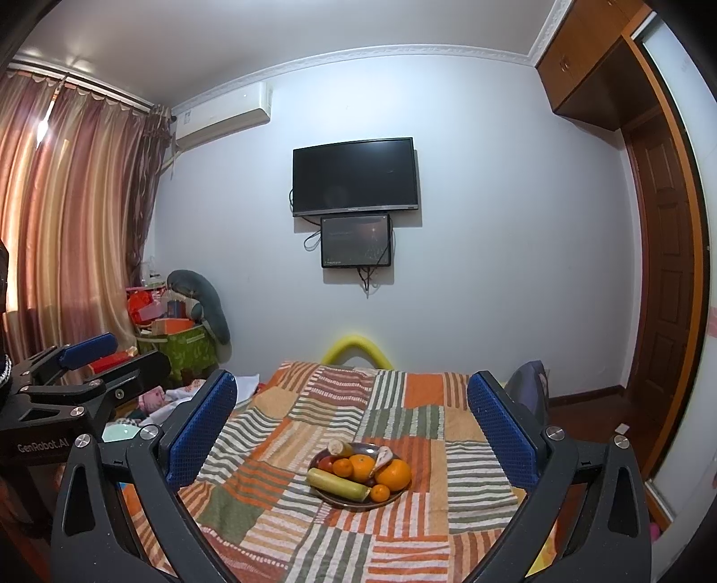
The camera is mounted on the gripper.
Find the depth of the spot at pixel 187,177. A rough figure will do. Tell me briefly.
Somewhere near 177 centimeters.
How far away does the spot at pixel 228,137 sit from the point where this was shot? A rough figure will do. Tell me briefly.
It's about 167 centimeters away.
From the camera's point of view, is the spot at pixel 261,268 or the spot at pixel 445,472 farther away? Tell me briefly.
The spot at pixel 261,268 is farther.
Find the depth of the spot at pixel 495,114. A rough figure will do. Tell me briefly.
It's roughly 130 centimeters from the lens.
Can you tell how far the spot at pixel 302,163 is from the camera? A rough figure will do. Tell me briefly.
I'd say 151 centimeters.
How far back from the lens is the spot at pixel 305,155? A rough figure will do. Tell me briefly.
Around 150 centimeters.
